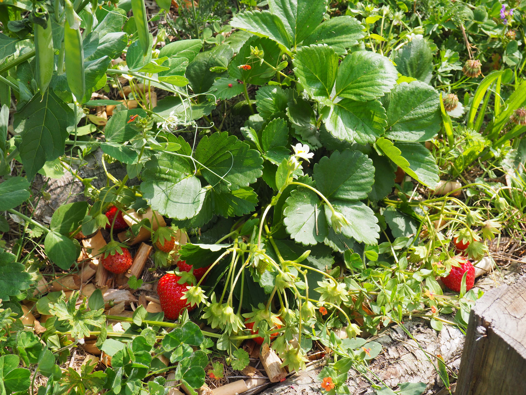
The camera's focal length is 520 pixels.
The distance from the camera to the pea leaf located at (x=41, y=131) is 0.404 m.
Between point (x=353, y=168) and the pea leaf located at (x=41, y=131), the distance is 0.290 m.
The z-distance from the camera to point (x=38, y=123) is 0.402 m.
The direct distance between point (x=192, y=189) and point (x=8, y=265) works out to 0.175 m.
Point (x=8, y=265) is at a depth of 0.452 m.
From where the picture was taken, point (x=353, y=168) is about 0.520 m away.
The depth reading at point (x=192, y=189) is 0.498 m.
